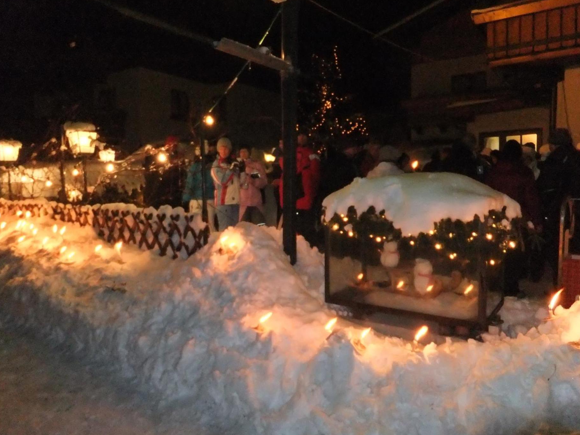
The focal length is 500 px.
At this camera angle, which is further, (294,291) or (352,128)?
(352,128)

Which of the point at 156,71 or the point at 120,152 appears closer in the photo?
the point at 120,152

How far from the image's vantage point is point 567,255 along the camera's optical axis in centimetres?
541

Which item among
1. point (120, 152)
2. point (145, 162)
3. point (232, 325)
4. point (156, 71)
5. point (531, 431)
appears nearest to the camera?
point (531, 431)

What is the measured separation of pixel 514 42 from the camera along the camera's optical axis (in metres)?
8.33

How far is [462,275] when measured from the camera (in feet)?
17.2

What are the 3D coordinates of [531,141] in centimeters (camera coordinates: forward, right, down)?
(1404, 675, -214)

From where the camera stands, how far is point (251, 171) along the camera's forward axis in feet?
25.8

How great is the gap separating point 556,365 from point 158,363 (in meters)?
3.53

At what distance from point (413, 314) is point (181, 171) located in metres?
6.33

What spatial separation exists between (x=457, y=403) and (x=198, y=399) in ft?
7.32

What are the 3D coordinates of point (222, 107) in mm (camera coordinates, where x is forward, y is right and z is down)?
(27188, -3713, -6009)

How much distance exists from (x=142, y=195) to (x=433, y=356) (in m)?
8.21

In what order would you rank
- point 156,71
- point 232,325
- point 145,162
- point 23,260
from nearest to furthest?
point 232,325
point 23,260
point 145,162
point 156,71

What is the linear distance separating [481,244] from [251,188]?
4.19 meters

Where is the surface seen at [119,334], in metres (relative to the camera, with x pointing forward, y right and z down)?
(5.58, -1.91, 1.32)

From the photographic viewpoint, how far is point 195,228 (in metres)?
7.32

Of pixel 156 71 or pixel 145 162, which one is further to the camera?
pixel 156 71

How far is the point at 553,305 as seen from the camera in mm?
5094

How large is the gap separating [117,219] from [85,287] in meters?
1.98

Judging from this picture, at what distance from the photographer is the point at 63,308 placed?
6.36 metres

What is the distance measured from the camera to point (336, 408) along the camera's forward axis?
393 centimetres

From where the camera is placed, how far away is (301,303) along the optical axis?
5.50 m
